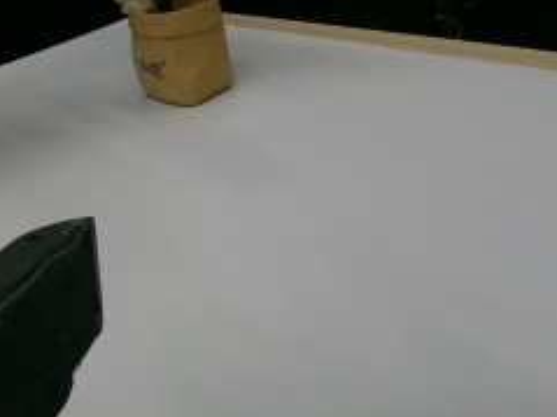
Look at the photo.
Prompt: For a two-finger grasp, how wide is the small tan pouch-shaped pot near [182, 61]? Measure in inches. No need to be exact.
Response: ~3 in.

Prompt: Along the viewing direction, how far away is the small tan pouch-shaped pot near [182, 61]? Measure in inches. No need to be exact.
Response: ~16 in.

